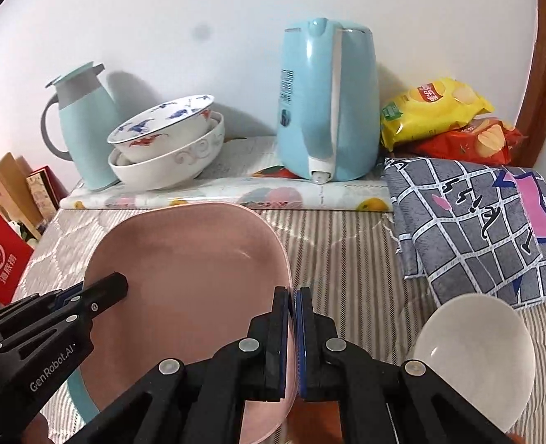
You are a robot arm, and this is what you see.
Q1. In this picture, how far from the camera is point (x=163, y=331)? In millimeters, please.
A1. 155 millimeters.

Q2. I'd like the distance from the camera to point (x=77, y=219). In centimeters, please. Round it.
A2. 38 centimeters.

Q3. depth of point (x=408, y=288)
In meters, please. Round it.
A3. 0.22 meters.

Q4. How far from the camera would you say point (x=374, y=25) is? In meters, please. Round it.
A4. 0.28 meters.

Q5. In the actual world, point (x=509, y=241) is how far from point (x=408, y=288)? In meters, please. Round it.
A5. 0.14 meters.

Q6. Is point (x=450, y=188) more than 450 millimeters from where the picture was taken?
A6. No.

